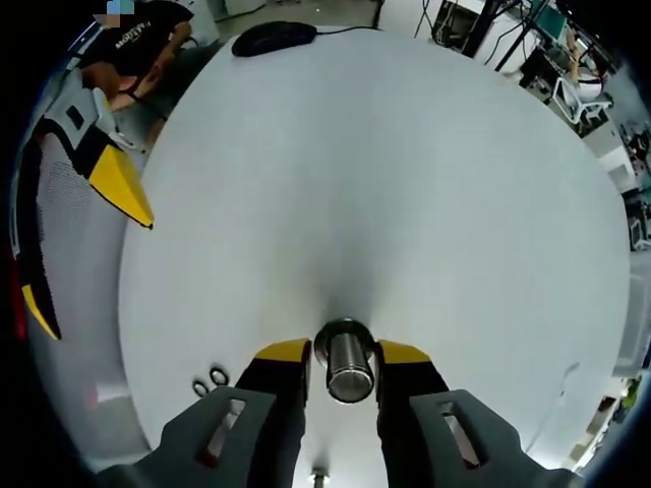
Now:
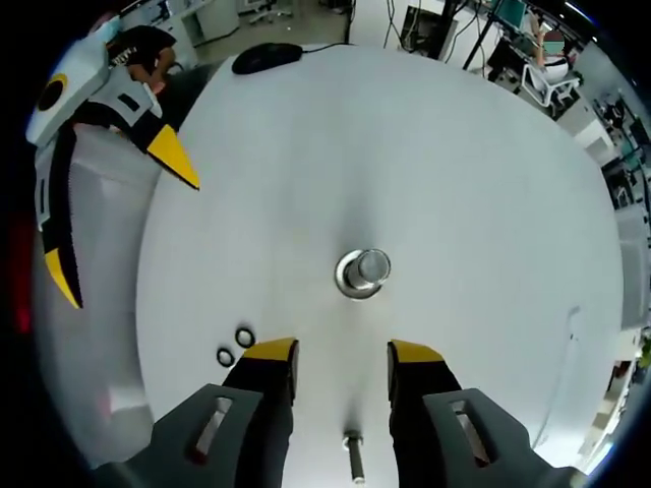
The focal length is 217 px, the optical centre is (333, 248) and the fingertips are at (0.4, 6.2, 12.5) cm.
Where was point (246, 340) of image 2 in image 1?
[220, 379]
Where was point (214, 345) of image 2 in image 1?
[190, 376]
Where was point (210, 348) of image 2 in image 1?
[187, 377]
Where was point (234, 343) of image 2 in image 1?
[208, 378]
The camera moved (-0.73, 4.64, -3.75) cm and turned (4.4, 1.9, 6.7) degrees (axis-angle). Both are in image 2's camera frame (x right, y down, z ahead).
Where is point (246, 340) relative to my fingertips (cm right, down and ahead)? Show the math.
Same point in image 1: (220, 379)
Lens distortion: too large to triangulate
Estimated depth ≈ 15.6 cm
Right of the camera ≈ -7.2 cm
Down from the camera ≈ 7.6 cm
Offset = (right, down, depth) - fingertips = (-7.2, 7.6, 15.6) - (0.4, 6.2, 12.5) = (-7.6, 1.4, 3.1) cm
If I closed now, would that point be between the fingertips? no
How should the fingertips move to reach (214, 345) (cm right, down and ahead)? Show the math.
Same point in image 1: (190, 376)
Lens distortion: too large to triangulate
Estimated depth ≈ 15.4 cm
Right of the camera ≈ -10.4 cm
Down from the camera ≈ 8.4 cm
Offset = (right, down, depth) - fingertips = (-10.4, 8.4, 15.4) - (0.4, 6.2, 12.5) = (-10.8, 2.2, 2.9) cm
If I closed now, would that point be between the fingertips? no
